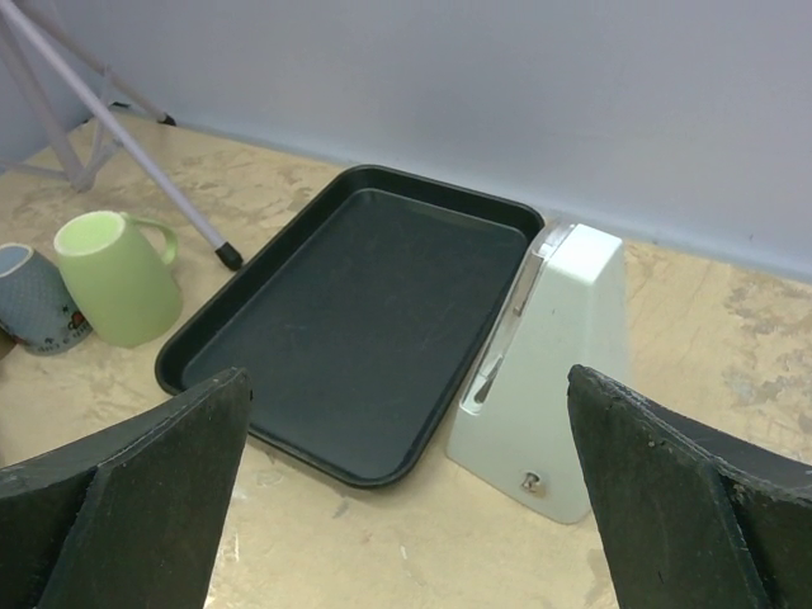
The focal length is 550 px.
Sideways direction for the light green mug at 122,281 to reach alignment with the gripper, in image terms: right.
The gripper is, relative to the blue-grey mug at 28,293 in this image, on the right.
